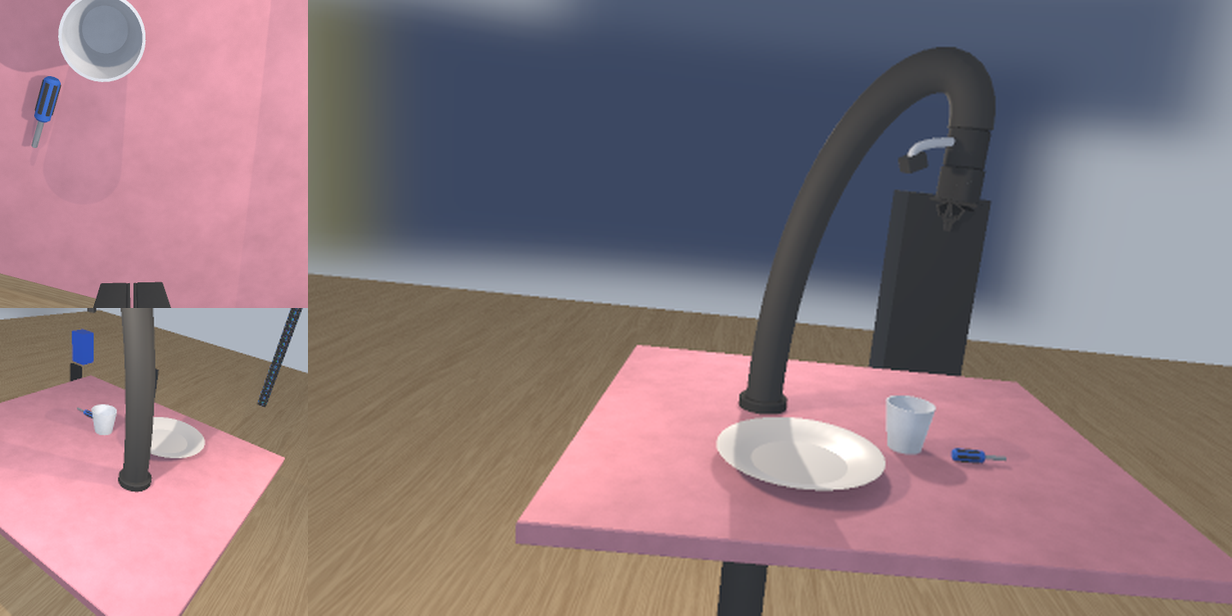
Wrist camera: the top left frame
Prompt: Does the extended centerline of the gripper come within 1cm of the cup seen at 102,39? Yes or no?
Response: no

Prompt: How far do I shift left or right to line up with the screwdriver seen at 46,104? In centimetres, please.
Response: 9.6cm left

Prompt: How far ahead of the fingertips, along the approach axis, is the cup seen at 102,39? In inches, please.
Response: 14.1in

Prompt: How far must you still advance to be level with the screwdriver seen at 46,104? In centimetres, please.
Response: 34.0cm

